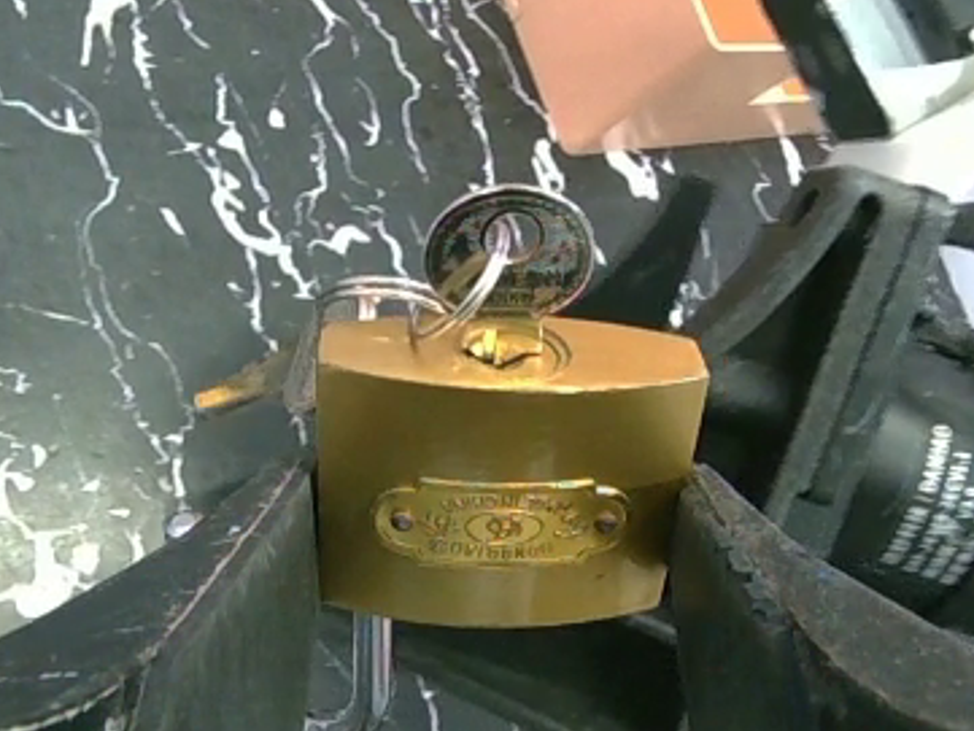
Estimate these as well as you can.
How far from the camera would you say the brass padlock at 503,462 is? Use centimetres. 12.8 centimetres or so.
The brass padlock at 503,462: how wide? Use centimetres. Somewhere near 4.6 centimetres.
